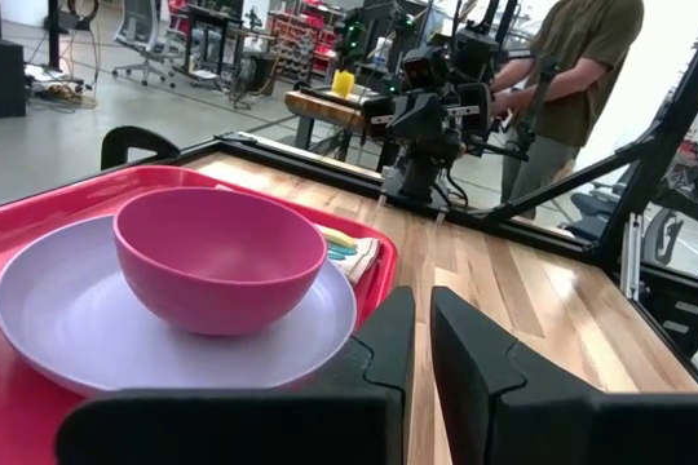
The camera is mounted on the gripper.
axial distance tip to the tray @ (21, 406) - 9.6 cm
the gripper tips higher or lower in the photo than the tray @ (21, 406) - higher
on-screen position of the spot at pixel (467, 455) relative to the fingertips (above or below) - below
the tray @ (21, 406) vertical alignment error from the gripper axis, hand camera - down: 11.9 cm
